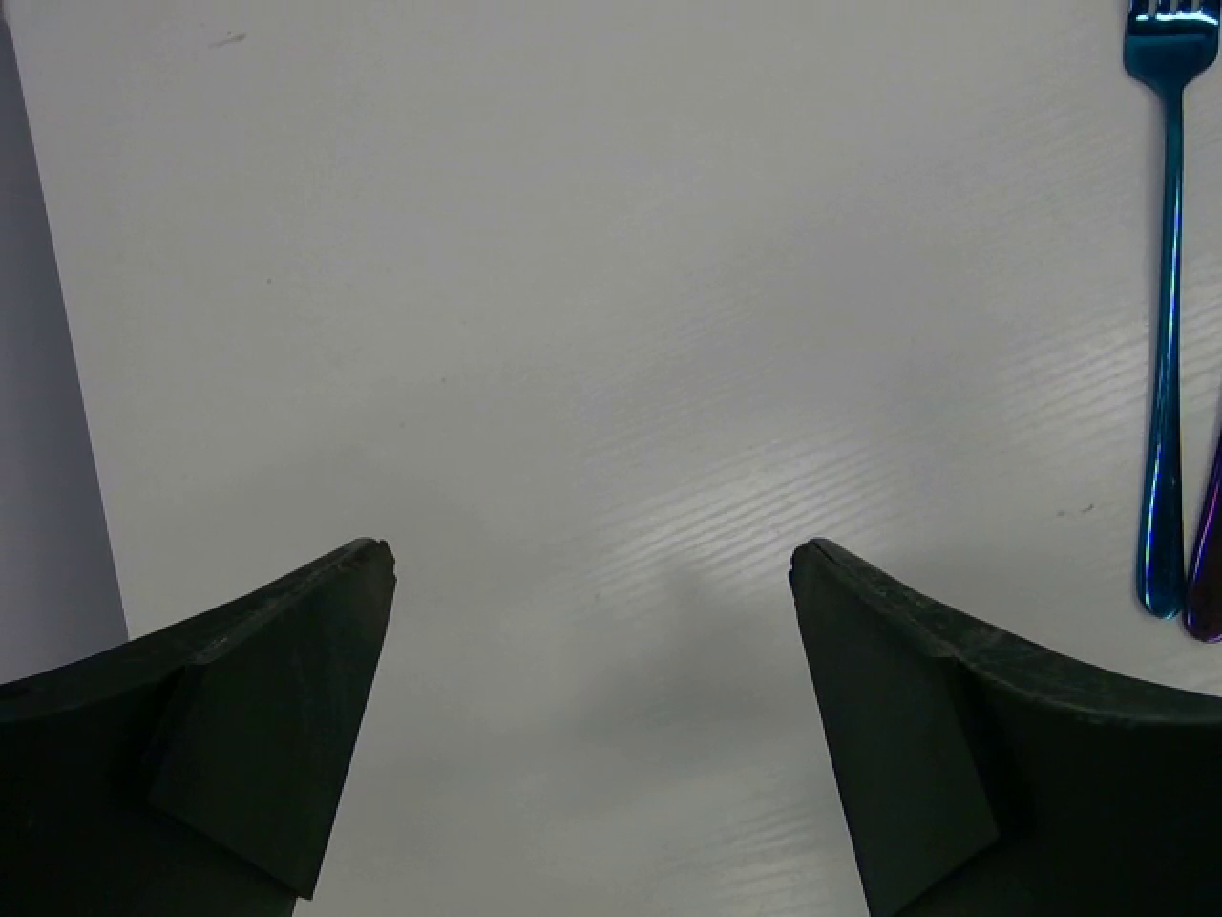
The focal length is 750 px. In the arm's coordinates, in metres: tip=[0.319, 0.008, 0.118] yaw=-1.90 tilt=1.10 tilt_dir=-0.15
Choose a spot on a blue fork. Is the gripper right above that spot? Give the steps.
Blue fork: at (1165, 327)
Spot straight below the gripper: (706, 571)
Error right in the image ≈ 0.138 m
Error up in the image ≈ 0.066 m
Image right, in the arm's axes = (cos(yaw), sin(yaw)) = (cos(-1.90), sin(-1.90)) = (-0.323, -0.946)
Image up, in the arm's axes = (-sin(yaw), cos(yaw)) = (0.946, -0.323)
Move = error right × image right + error up × image up = 0.138 × (-0.323, -0.946) + 0.066 × (0.946, -0.323) = (0.018, -0.152) m
Goal = tip + move = (0.319, 0.008) + (0.018, -0.152) = (0.337, -0.144) m
Distance to move = √(0.018² + (-0.152)²) = 0.153 m
Lined up (within 0.02 m)? 0.153 ≥ 0.02, so no
